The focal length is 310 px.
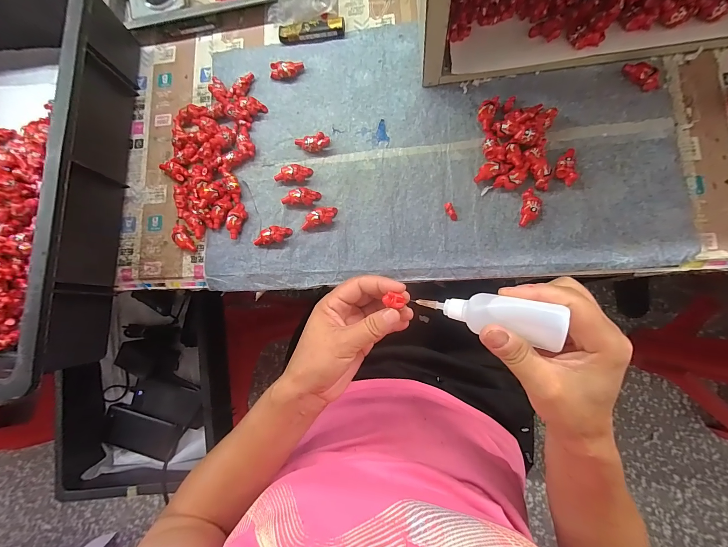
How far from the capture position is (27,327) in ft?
0.90

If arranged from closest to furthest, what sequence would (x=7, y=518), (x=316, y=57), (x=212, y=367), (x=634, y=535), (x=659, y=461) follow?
(x=634, y=535) → (x=316, y=57) → (x=212, y=367) → (x=659, y=461) → (x=7, y=518)

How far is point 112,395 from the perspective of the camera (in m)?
0.63

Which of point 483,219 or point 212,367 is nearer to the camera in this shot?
point 483,219

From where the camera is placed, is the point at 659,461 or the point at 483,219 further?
the point at 659,461

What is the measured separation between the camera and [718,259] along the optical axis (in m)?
0.29

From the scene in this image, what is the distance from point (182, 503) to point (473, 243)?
381 millimetres

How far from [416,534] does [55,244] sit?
15.52 inches

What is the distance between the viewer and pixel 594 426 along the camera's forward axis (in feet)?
0.70

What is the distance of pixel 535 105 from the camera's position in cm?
32.4

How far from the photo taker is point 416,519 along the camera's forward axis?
8.59 inches

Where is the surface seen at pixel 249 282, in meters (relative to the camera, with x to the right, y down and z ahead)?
(-0.131, 0.011, 0.352)

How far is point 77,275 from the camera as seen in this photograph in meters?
0.32

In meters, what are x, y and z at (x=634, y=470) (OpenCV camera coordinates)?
(0.768, 0.559, 0.875)

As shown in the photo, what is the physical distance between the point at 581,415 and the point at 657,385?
993 mm

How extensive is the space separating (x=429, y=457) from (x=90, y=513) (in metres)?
1.48

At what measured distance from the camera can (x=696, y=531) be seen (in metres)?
0.83

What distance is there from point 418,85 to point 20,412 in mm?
1998

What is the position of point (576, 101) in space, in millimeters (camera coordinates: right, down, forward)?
(222, -180, 322)

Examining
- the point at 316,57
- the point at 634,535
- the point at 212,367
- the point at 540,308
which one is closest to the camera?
the point at 540,308

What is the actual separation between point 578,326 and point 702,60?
0.33 metres

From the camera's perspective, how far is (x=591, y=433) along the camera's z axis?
0.21 m

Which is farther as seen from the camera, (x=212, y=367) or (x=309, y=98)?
(x=212, y=367)
